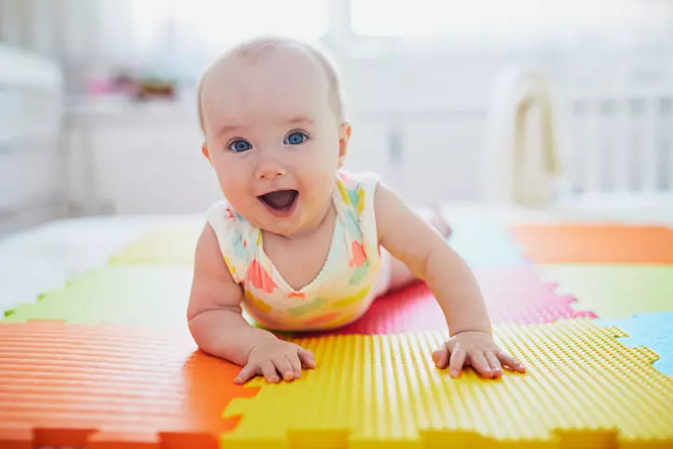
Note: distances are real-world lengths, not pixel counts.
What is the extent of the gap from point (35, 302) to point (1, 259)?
1.38 feet

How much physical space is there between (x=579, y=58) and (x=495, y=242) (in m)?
1.31

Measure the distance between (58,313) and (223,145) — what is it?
0.44 metres

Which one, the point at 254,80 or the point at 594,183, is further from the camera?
the point at 594,183

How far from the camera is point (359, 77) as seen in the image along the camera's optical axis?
264 cm

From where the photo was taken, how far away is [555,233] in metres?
1.65

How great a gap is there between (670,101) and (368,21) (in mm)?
1180

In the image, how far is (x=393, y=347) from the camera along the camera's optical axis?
79cm

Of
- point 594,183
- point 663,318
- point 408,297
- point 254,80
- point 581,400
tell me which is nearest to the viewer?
point 581,400

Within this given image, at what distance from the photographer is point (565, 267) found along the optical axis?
1276 mm

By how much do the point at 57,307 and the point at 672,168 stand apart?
2224 mm

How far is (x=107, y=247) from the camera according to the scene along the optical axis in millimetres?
1572

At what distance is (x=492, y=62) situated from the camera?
260 centimetres

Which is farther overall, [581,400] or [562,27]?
[562,27]

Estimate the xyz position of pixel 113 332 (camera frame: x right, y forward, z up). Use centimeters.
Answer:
(-29, 86, -14)

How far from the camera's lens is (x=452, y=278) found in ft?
2.63

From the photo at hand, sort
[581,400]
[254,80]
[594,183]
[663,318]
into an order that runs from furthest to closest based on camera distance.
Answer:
[594,183] → [663,318] → [254,80] → [581,400]

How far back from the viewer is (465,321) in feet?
2.49

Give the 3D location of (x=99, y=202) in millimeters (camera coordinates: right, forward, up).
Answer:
(-915, 2570, 85)

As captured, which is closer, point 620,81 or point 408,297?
point 408,297

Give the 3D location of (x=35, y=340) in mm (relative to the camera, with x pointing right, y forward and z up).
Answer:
(-368, 813, -141)

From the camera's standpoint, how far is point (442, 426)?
55cm

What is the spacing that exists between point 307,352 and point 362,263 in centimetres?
18
